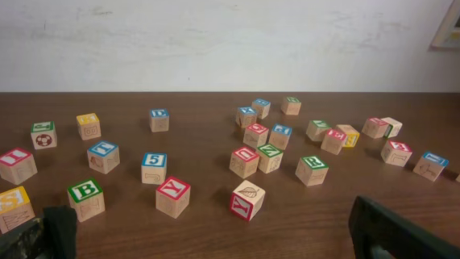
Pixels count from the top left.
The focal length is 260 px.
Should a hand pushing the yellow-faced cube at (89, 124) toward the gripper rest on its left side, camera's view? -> yes
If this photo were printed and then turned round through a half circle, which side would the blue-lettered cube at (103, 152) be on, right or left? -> right
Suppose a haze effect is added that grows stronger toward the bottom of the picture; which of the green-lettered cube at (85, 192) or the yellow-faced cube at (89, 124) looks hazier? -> the green-lettered cube
